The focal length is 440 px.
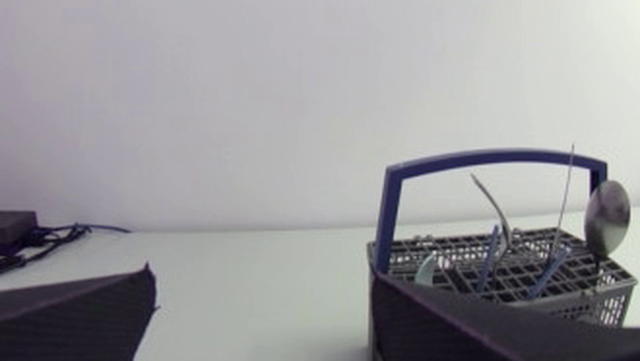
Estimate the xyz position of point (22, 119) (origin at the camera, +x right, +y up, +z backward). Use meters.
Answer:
(-0.604, 0.122, -0.742)

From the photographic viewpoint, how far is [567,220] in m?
0.80

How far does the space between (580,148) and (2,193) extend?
125.8 centimetres

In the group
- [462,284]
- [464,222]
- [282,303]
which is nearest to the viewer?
[462,284]

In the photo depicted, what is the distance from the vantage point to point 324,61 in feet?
2.50

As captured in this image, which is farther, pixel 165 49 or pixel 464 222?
pixel 464 222

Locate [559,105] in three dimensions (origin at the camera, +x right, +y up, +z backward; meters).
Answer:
(0.502, 0.151, -0.812)

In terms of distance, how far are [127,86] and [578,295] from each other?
0.77 m

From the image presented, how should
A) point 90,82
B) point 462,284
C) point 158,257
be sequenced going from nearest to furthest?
point 462,284 < point 158,257 < point 90,82

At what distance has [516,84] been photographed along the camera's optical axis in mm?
797

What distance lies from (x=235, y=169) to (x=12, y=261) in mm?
442

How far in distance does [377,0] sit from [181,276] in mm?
574

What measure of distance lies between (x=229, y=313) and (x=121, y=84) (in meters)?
0.48

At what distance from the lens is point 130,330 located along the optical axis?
8.9 cm

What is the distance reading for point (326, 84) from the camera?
2.530 ft

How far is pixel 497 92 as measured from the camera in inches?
31.38

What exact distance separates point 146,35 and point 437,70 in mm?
541

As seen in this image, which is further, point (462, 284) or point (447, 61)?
point (447, 61)

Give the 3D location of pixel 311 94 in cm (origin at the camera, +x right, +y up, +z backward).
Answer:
(-1.5, 15.4, -77.4)

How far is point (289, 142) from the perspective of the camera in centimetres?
79.0

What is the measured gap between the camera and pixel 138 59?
0.74 meters

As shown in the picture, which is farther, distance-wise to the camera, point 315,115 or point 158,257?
point 315,115

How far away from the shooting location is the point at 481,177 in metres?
0.83
